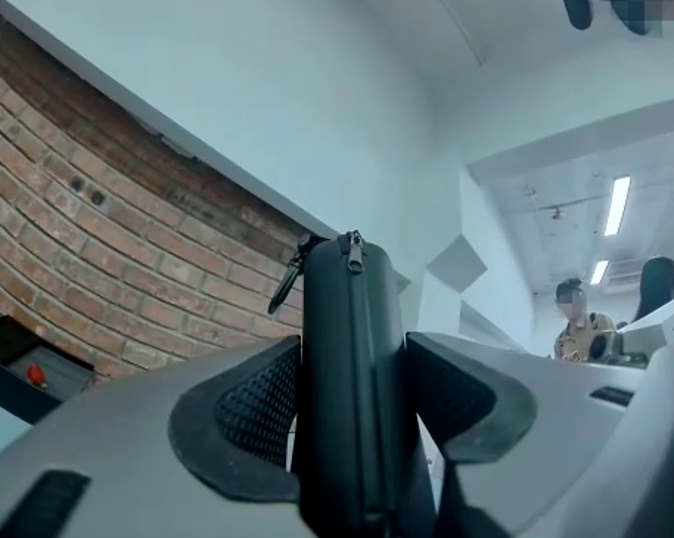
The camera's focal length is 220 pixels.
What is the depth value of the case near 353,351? Maybe 9.2 cm.
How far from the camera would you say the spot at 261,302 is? 66.5 cm, roughly.
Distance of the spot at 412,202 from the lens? It's 100.0 cm away.
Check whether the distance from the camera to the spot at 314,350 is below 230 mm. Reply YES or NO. YES
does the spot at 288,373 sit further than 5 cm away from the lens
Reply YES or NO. YES
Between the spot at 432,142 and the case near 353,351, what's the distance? ~151.8 cm
